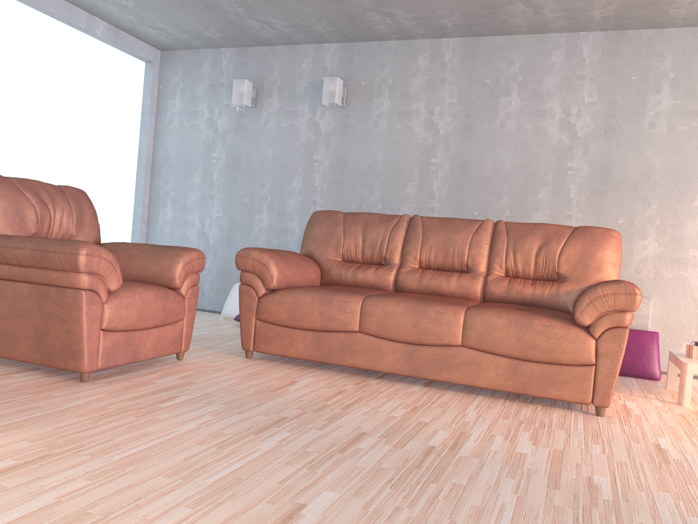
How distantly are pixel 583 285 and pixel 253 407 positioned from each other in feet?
6.83

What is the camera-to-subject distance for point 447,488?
1.81 meters

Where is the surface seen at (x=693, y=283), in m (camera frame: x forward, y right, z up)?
(4.26, 2.43, -0.15)

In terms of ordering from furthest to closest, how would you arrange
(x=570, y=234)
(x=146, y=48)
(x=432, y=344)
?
(x=146, y=48) → (x=570, y=234) → (x=432, y=344)

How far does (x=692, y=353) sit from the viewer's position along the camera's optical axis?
345 cm

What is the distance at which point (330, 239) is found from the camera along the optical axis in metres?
4.12

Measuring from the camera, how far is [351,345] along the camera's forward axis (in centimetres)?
330

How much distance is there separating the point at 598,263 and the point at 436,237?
0.97 m

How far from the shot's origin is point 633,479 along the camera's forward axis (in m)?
2.03

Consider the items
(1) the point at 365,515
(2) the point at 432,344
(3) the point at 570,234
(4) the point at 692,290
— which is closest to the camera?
(1) the point at 365,515

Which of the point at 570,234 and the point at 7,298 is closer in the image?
the point at 7,298

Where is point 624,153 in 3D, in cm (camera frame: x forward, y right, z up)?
(443, 202, 80)

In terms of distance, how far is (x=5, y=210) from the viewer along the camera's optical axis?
295 cm

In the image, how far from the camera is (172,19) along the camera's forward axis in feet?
16.5

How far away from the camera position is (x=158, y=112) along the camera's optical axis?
5904 millimetres

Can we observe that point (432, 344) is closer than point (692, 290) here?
Yes

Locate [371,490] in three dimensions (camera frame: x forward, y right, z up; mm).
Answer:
(1740, 66, -658)

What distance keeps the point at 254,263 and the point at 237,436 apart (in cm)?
152

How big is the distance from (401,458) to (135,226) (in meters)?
4.55

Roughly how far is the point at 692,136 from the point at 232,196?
376 cm

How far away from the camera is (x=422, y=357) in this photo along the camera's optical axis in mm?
3159

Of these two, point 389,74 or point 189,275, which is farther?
point 389,74

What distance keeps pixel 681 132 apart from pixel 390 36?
2.32 m
